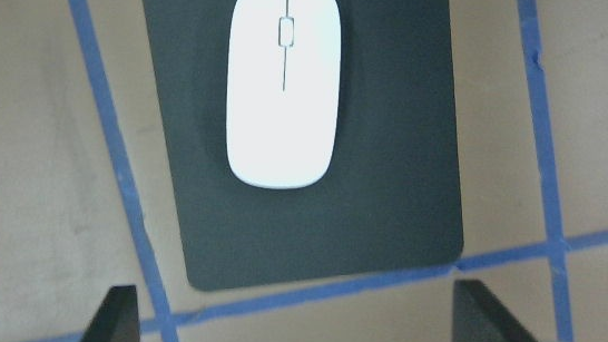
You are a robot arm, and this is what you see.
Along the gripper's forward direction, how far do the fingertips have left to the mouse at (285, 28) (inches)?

Around 5 inches.

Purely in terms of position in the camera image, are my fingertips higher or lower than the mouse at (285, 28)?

Lower.

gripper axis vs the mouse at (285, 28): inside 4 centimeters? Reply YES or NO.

NO.

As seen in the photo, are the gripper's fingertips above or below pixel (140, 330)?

Above.

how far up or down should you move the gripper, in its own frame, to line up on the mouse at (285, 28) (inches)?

Up 3 inches.

